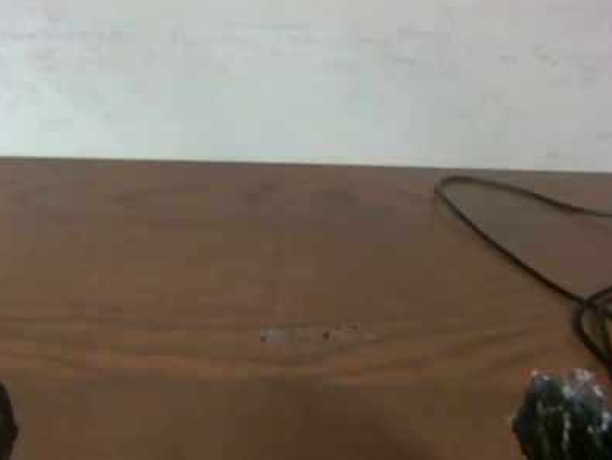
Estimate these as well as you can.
Please verify whether the lens is less than 110 cm from the spot at x=302, y=169.
A. No
B. Yes
B.
Of the two, the spot at x=256, y=64 and the spot at x=105, y=290, which is closest to the camera?
A. the spot at x=105, y=290
B. the spot at x=256, y=64
A.
Camera-to-spot at x=298, y=429 range?
A. 29 cm
B. 4 cm
C. 8 cm
D. 15 cm
A.
Find the real distance, not the image one, between the spot at x=533, y=375 and the spot at x=298, y=429.
A. 55 cm
B. 25 cm
C. 16 cm
D. 37 cm
C.
Report the depth value at the spot at x=312, y=292.
A. 40 cm
B. 104 cm
C. 65 cm
A.
